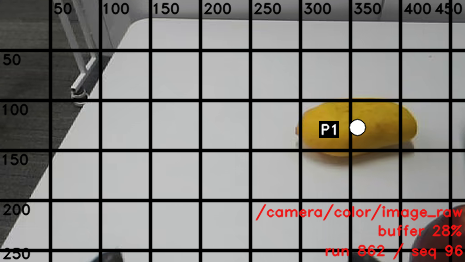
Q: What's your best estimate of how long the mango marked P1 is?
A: about 12.1 centimeters
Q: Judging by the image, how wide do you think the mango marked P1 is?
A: about 6.2 centimeters
